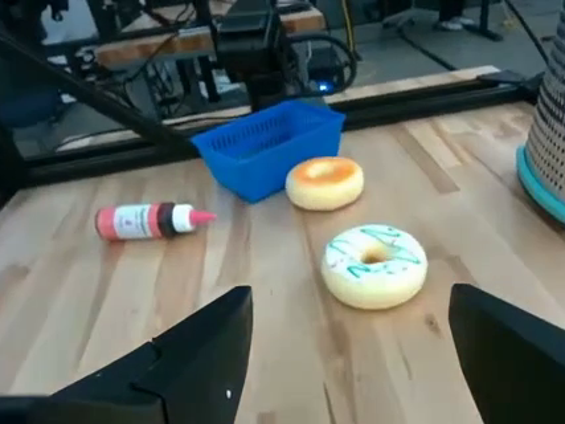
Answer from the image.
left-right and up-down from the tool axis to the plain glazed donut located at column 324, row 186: Left by 0.6 cm, down by 5.0 cm
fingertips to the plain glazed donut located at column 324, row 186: 33.0 cm
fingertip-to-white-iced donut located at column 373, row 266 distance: 21.3 cm
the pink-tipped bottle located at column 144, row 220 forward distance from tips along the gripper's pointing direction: 30.6 cm
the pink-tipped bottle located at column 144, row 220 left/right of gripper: Left
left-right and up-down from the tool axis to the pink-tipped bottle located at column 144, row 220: Left by 18.3 cm, down by 7.9 cm
